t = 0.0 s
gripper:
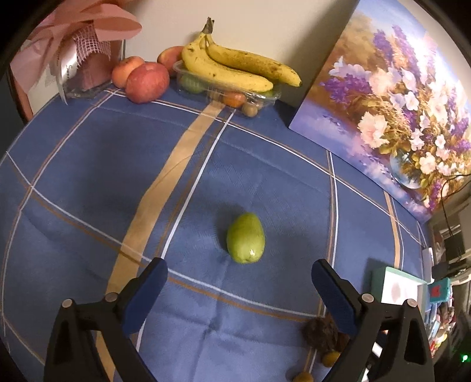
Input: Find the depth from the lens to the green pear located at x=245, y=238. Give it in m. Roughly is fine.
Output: Roughly 0.16 m
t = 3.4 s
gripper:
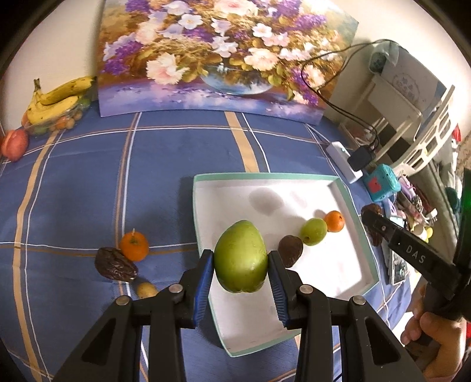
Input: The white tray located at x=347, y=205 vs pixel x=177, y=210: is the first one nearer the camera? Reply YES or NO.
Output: NO
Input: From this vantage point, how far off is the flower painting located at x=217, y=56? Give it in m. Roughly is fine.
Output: Roughly 0.27 m
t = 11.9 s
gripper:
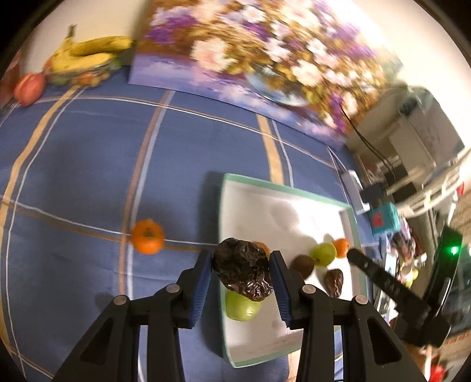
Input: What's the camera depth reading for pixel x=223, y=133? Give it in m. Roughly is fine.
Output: Roughly 0.29 m
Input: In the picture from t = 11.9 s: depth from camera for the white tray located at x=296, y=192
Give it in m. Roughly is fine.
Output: Roughly 0.28 m
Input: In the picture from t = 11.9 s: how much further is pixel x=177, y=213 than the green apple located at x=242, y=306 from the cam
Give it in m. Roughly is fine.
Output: Roughly 0.05 m
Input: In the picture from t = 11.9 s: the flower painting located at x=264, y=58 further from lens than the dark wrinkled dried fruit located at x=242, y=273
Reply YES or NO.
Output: YES
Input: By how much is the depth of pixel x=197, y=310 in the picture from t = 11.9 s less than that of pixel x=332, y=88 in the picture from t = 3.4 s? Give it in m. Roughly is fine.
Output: 0.31 m
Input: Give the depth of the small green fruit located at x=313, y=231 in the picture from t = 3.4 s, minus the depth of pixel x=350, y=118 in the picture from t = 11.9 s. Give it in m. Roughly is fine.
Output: -0.15 m
